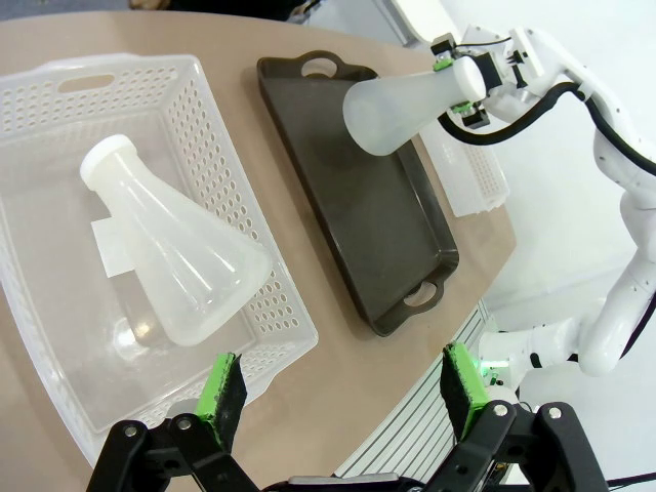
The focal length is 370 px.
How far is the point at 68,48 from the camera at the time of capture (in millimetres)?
278

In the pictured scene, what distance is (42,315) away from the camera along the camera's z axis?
0.227m

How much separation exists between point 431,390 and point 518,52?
709 mm

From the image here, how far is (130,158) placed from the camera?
10.24 inches

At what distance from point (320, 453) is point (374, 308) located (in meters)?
0.202

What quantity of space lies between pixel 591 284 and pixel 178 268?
6.264 feet

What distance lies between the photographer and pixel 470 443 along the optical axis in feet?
0.256

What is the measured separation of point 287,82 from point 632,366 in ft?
6.294

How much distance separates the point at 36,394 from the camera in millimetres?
206

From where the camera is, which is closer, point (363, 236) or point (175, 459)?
point (175, 459)

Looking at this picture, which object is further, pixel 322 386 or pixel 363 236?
pixel 363 236

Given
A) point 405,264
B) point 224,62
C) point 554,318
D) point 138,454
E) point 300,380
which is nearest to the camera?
point 138,454

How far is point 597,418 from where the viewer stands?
145.3cm

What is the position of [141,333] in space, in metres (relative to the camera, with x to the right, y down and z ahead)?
(-0.158, 0.070, 0.283)

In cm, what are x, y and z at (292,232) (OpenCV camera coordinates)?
(-4.1, -2.2, 42.6)

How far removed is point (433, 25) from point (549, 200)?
3.176 feet

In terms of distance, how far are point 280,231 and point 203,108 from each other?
16.3 centimetres

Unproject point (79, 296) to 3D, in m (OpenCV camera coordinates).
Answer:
(-0.201, 0.037, 0.252)

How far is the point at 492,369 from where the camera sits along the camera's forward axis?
921 mm

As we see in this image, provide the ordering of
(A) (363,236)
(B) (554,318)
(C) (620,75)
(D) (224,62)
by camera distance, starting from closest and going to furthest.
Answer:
(D) (224,62), (A) (363,236), (C) (620,75), (B) (554,318)

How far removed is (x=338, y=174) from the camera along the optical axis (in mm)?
507

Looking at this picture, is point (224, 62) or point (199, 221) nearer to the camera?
point (199, 221)

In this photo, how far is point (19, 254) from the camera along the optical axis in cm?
22.3
